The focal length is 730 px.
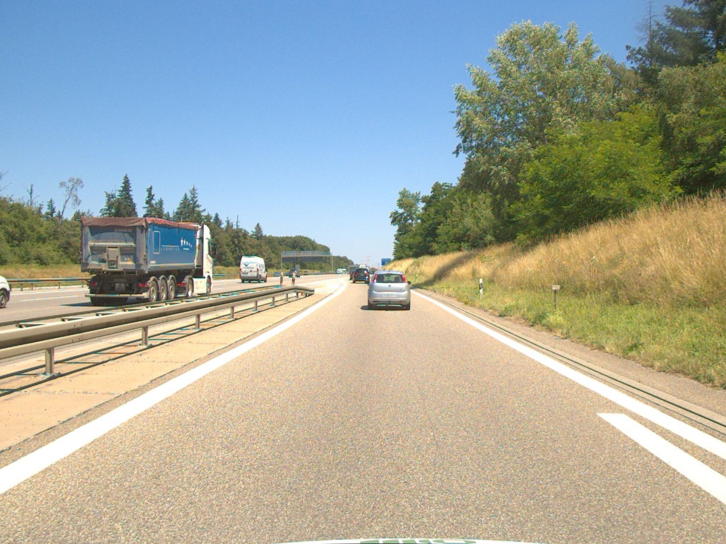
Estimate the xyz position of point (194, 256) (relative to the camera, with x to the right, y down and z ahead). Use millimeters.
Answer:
(-8395, -742, 36835)

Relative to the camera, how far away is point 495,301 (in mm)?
28107

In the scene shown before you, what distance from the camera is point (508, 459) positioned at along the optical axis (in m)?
5.90

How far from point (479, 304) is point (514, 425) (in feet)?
76.4

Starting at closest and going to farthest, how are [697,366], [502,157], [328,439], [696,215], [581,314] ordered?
[328,439], [697,366], [581,314], [696,215], [502,157]

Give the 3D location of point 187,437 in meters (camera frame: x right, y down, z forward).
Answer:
(-1.58, 1.42, 6.66)

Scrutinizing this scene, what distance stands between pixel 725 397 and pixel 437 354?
5.47 m

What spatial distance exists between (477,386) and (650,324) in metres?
5.91

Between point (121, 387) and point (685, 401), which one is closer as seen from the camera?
point (685, 401)

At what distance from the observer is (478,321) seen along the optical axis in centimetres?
2174

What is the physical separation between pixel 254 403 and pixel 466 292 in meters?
30.1

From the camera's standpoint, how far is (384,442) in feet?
21.1

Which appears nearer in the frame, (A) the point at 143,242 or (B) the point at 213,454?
(B) the point at 213,454

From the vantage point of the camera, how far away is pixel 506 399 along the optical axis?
28.2ft

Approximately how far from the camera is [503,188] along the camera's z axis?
6179 centimetres

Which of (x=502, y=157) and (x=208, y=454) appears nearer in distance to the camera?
(x=208, y=454)

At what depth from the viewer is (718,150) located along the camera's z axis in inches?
1351

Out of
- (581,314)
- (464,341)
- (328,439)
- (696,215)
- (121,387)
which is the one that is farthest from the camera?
(696,215)

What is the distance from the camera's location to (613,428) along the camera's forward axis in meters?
7.09

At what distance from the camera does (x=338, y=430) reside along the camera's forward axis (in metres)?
6.89

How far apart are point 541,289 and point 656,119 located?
17.5 m

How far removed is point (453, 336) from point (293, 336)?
12.2 feet

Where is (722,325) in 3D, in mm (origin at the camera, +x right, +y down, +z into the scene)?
(5740, 812, 11592)
